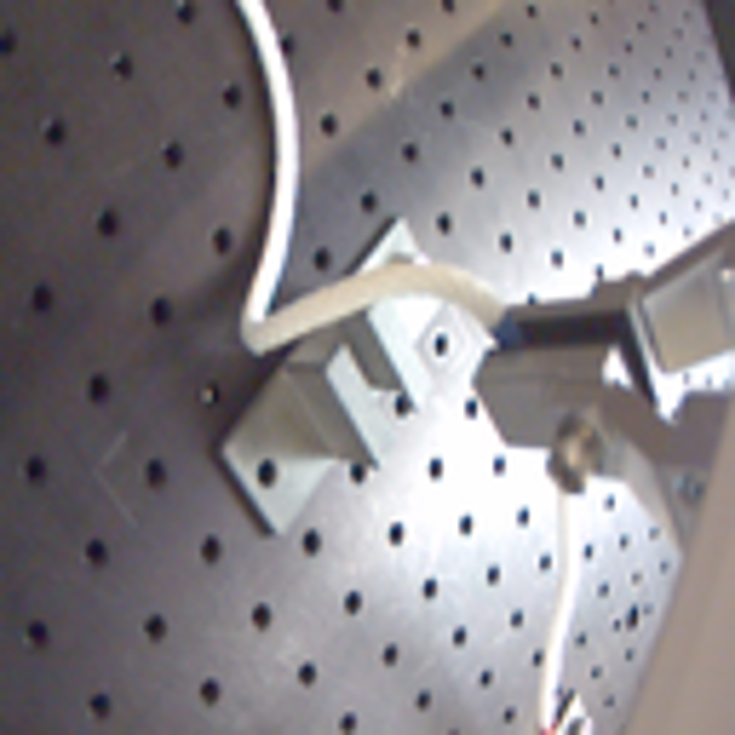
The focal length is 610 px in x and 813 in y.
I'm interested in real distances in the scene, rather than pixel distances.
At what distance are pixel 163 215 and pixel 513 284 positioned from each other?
0.144 meters

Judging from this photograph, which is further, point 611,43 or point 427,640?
point 611,43

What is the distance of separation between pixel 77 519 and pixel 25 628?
0.090 feet

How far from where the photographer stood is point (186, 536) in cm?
16.6

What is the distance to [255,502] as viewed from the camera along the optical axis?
0.577 feet

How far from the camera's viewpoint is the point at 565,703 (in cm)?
27.6

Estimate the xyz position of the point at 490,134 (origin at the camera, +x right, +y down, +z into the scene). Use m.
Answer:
(0.048, -0.073, 0.236)

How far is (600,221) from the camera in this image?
0.283m

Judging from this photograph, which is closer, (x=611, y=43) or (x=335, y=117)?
(x=335, y=117)

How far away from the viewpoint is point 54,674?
0.143 metres

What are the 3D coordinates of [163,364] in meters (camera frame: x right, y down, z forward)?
(-0.058, -0.002, 0.162)

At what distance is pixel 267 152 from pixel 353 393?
6.3 cm

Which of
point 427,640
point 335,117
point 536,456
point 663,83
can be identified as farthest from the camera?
point 663,83

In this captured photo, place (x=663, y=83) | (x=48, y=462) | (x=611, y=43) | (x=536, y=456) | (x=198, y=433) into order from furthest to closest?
(x=663, y=83) → (x=611, y=43) → (x=536, y=456) → (x=198, y=433) → (x=48, y=462)

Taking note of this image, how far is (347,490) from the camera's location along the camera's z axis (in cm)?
19.8

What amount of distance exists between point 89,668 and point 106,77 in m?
0.124

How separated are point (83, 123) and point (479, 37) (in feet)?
0.521

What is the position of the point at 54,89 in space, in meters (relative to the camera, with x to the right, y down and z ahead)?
(-0.086, -0.058, 0.141)

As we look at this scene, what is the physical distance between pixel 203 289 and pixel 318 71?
0.068 m

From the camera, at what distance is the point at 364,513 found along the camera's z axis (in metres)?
0.203

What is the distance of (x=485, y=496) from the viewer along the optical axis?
23.6 centimetres

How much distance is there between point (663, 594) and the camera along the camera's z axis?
0.331 m

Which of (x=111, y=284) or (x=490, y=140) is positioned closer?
(x=111, y=284)
